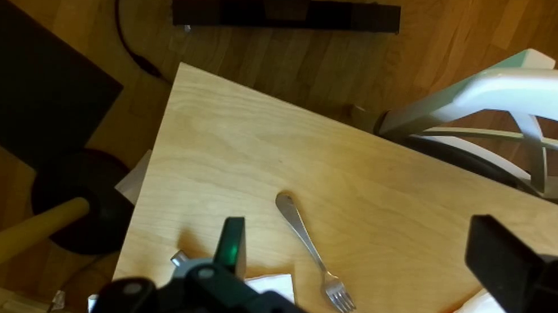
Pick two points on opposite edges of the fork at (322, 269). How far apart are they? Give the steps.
Actual size ~ 20.5 cm
Endpoints: (277, 195), (348, 312)
Size in pixels = sqrt((348 - 277)**2 + (312 - 195)**2) = 137 px
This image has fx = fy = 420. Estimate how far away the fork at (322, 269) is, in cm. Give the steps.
Depth = focal length * actual size / size in pixels = 420 * 20.5 / 137 = 62.8 cm
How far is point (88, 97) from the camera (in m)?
1.240
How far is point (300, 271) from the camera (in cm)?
60.4
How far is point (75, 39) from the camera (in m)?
1.217
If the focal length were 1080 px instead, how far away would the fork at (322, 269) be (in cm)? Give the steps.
Depth = focal length * actual size / size in pixels = 1080 * 20.5 / 137 = 161.6 cm
